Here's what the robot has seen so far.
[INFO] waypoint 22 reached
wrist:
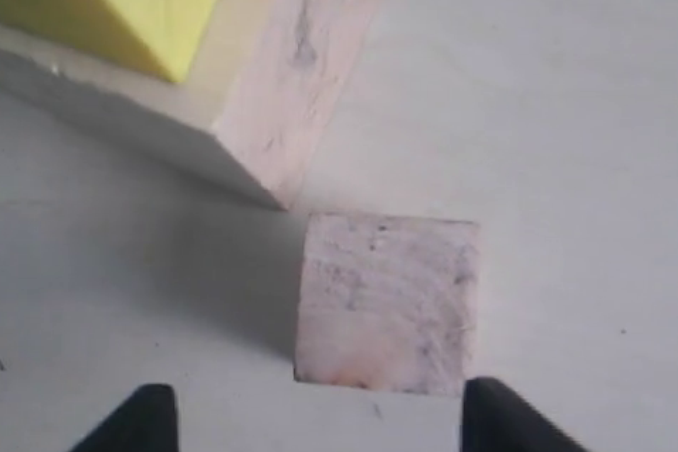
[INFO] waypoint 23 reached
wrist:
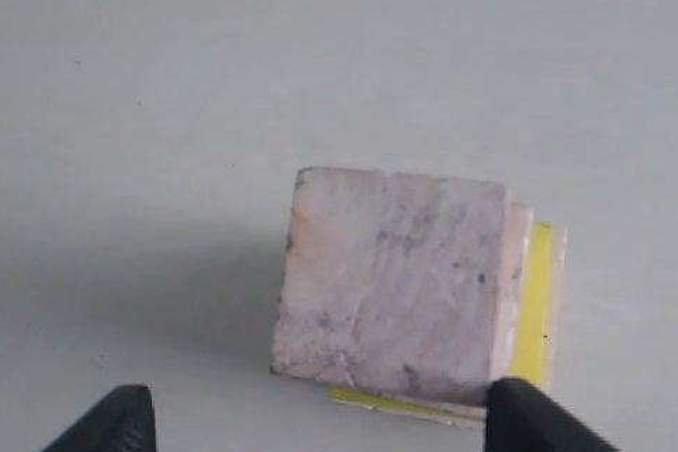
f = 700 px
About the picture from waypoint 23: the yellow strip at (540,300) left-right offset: 6.6 cm right.
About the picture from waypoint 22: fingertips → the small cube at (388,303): 4.3 cm.
